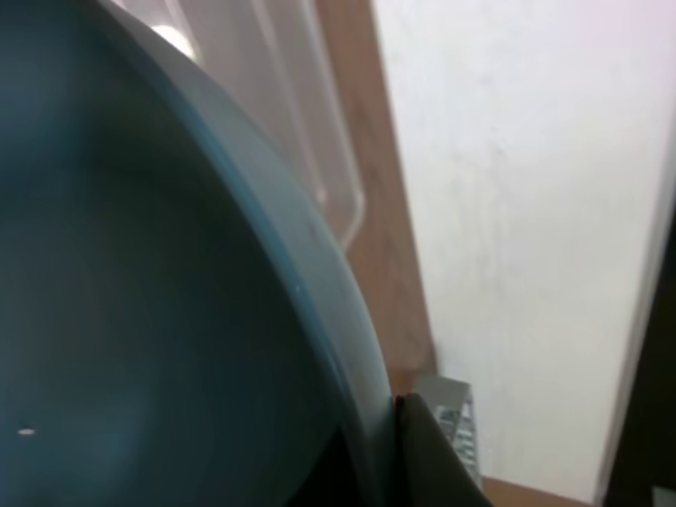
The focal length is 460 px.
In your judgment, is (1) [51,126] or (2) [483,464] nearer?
(1) [51,126]

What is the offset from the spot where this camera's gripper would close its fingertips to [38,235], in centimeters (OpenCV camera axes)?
(-8.9, -3.9, 3.7)

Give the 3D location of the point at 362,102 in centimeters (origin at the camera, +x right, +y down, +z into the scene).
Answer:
(3.1, -18.6, 56.2)

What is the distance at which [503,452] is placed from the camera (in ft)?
3.665

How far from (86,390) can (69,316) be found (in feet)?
0.076

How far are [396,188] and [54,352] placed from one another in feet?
1.914

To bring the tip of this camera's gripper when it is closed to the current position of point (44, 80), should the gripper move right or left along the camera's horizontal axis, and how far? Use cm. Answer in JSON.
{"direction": "left", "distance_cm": 7.3}

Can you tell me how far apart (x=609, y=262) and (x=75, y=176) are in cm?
70.7

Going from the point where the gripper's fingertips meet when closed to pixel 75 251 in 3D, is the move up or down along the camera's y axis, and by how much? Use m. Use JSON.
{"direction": "up", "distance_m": 0.035}

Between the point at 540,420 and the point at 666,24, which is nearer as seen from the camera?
the point at 666,24

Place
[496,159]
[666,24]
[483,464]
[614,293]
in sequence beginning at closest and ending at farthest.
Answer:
[666,24], [496,159], [614,293], [483,464]

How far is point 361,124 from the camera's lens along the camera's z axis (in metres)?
0.563

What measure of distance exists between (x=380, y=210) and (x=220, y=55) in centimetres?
35.6

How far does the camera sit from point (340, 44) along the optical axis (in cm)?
50.3

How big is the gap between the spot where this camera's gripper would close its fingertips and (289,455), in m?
0.033

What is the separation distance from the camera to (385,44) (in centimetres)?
58.3

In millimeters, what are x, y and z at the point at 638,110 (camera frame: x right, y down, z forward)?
(353, -168, 503)

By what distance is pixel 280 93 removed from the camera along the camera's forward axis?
1.050 feet

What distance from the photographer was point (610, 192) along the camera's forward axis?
0.579m

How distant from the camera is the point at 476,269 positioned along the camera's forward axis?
76.4 cm

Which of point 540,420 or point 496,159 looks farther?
point 540,420

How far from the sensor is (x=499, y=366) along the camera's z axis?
0.907m

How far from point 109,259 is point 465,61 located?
0.534 m

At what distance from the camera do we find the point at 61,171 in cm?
12.2

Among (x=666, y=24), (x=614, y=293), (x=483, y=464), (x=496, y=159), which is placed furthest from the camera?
(x=483, y=464)

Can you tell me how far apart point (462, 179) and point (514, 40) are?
0.204m

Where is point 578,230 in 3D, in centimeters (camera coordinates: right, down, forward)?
(34.9, -3.4, 63.4)
